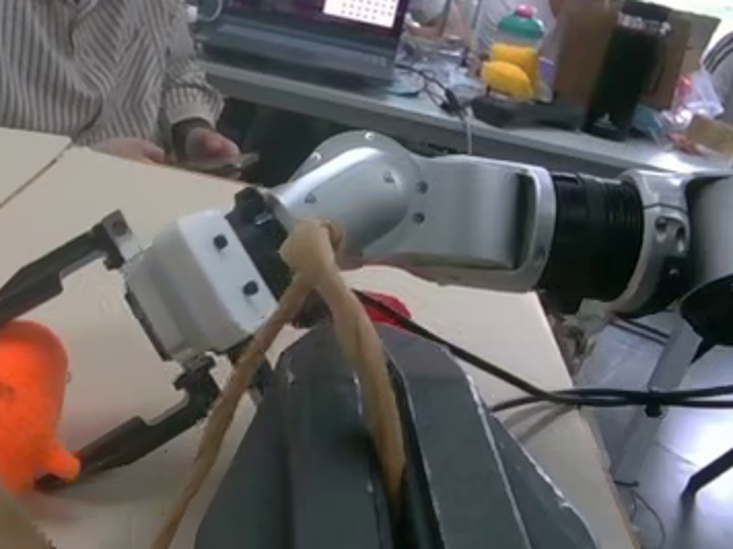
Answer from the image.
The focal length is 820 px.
**Question:** Relative to the camera, is the surface at x=264, y=196 nearer than the surface at x=519, y=510? (Y/N)
**Answer:** N

**Question:** Relative to the camera, is the surface at x=456, y=278 nearer than the surface at x=416, y=381? (Y/N)
**Answer:** N

**Question:** Relative to the camera, is the surface at x=515, y=356 nearer than the surface at x=215, y=251? (Y/N)
**Answer:** N

